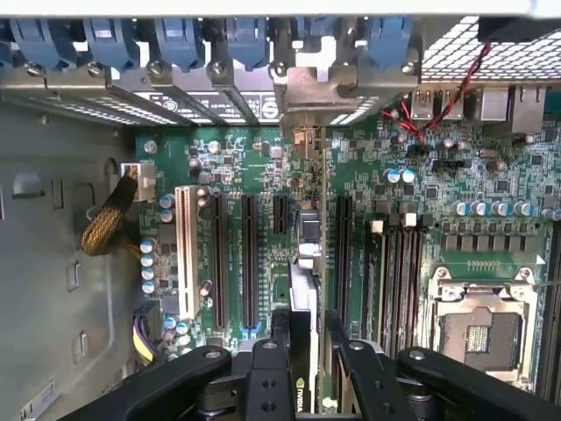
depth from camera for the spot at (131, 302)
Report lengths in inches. 9.1 in
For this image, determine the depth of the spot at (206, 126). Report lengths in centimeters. 22.0 cm
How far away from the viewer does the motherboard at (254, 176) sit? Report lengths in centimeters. 22.4 cm
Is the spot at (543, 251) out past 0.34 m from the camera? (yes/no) No
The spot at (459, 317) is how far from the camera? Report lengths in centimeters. 23.2 cm
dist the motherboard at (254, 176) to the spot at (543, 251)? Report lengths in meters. 0.198 m
